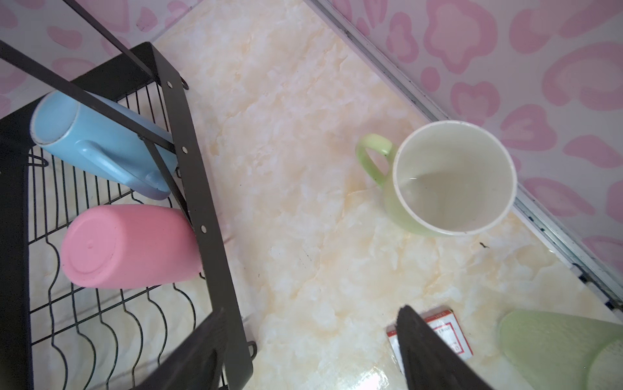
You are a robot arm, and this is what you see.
Were this image turned on its side clockwise, would the pale yellow-green mug @ 472,168 be shown below or above the light blue mug @ 102,148?
Answer: below
From the camera's view, does putting your hand on the left side of the light blue mug @ 102,148 and pushing move the light blue mug @ 102,148 toward the pale yellow-green mug @ 472,168?
Answer: yes
